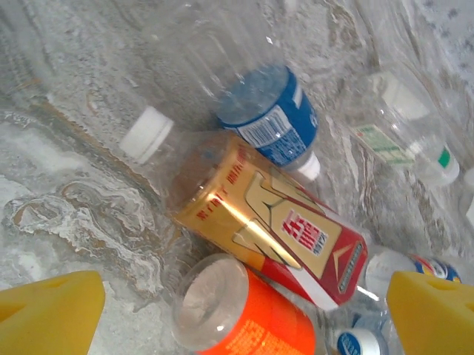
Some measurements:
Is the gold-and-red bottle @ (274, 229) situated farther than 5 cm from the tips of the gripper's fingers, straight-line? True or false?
True.
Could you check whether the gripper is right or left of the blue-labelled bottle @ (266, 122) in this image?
left
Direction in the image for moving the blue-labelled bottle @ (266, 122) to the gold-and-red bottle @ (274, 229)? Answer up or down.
down
